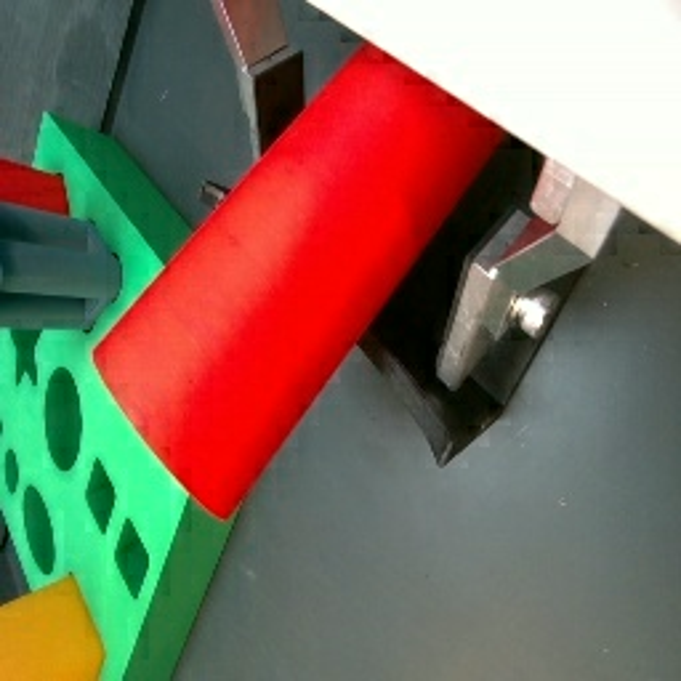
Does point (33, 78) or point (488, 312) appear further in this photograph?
point (33, 78)

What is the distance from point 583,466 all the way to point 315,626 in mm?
151

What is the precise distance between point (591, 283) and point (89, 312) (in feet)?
0.845

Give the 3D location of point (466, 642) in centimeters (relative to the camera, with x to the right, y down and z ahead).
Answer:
(6.0, 10.0, 18.4)

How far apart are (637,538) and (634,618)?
22 mm

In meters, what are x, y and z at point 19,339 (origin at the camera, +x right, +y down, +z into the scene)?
(-0.244, -0.002, 0.322)

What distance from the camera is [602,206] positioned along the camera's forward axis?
0.279 feet

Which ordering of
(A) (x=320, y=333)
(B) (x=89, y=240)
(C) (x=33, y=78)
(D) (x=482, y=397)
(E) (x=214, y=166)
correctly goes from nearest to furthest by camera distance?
(A) (x=320, y=333) < (D) (x=482, y=397) < (B) (x=89, y=240) < (E) (x=214, y=166) < (C) (x=33, y=78)

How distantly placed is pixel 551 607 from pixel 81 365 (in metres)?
0.276

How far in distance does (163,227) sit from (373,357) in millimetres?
171

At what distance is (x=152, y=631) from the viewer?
9.64 inches

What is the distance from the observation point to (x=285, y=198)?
0.107m

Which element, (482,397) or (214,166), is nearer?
(482,397)

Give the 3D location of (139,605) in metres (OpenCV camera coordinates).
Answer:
(-0.108, 0.110, 0.232)

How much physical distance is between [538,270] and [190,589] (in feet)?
0.799

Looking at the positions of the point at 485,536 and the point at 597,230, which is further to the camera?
the point at 485,536

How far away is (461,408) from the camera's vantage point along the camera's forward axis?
0.138 meters

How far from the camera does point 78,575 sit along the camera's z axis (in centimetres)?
26.8

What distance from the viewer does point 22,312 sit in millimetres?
223

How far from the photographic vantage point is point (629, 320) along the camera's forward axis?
5.95 inches

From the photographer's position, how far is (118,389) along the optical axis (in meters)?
0.095

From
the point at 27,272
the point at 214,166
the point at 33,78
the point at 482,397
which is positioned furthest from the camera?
the point at 33,78

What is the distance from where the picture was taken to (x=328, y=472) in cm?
22.3
